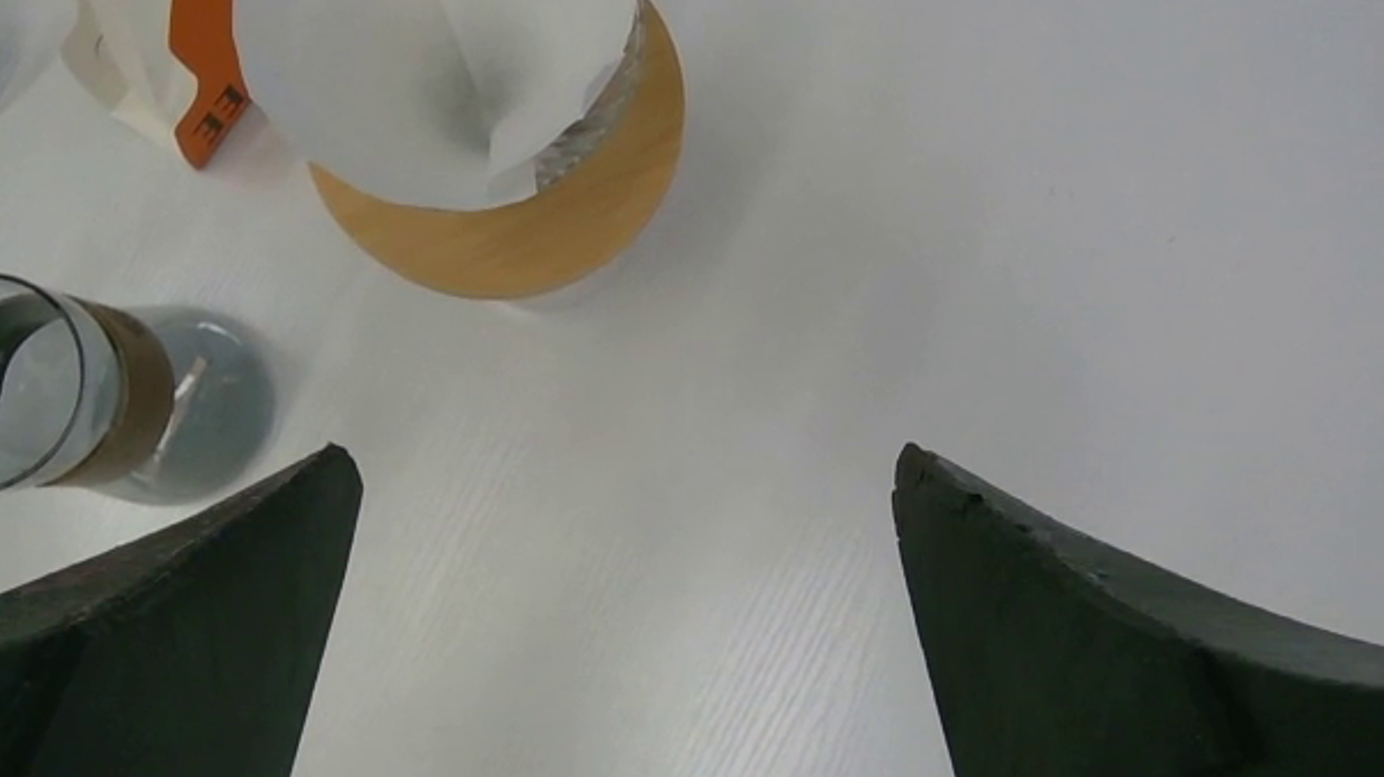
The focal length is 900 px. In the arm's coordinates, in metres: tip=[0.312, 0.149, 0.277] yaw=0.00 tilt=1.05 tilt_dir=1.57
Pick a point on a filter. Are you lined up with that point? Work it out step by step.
Filter: at (431, 19)
Where the gripper would land, going straight down: (631, 494)
Error right in the image ≈ -0.057 m
Error up in the image ≈ 0.133 m
Image right, in the arm's axes = (cos(yaw), sin(yaw)) = (cos(0.00), sin(0.00)) = (1.000, 0.000)
Image up, in the arm's axes = (-sin(yaw), cos(yaw)) = (0.000, 1.000)
Move = error right * image right + error up * image up = -0.057 * (1.000, 0.000) + 0.133 * (0.000, 1.000) = (-0.057, 0.133) m
New position = tip + move = (0.312, 0.149) + (-0.057, 0.133) = (0.255, 0.282) m
Length of the move = sqrt((-0.057)^2 + 0.133^2) = 0.145 m
Lined up (within 0.02 m)? 0.145 >= 0.02, so no
